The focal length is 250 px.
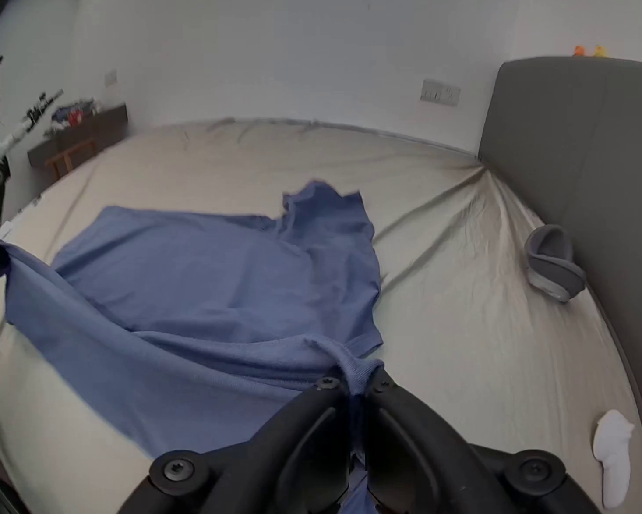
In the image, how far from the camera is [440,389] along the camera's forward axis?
203mm

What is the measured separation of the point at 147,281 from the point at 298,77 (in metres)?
1.140

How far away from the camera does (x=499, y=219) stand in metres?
0.474

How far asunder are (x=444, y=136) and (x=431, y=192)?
0.702m

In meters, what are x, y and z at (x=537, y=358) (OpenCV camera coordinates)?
(0.267, 0.129, 0.212)

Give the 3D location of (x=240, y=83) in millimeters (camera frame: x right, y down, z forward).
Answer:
(-452, -898, 1069)

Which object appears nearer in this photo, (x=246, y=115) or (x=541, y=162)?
(x=541, y=162)

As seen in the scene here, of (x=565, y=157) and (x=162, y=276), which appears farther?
(x=565, y=157)

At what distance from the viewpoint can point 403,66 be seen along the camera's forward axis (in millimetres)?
860

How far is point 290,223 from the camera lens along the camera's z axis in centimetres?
40.0

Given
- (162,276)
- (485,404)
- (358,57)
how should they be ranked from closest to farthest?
(485,404) < (162,276) < (358,57)

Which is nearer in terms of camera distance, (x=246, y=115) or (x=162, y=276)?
(x=162, y=276)

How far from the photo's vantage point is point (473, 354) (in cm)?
22.9

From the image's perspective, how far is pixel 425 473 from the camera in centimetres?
4.1

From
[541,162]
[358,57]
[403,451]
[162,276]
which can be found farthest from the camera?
[358,57]

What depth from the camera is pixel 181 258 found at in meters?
0.346

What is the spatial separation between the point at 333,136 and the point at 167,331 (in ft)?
2.943

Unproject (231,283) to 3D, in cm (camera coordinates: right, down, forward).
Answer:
(-11.6, 3.3, 30.6)

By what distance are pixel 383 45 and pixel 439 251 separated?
1039mm

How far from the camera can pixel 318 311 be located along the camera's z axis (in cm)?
27.0

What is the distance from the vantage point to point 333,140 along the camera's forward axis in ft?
2.857

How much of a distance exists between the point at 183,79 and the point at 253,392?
1.646 meters

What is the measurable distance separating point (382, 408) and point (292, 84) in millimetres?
1323
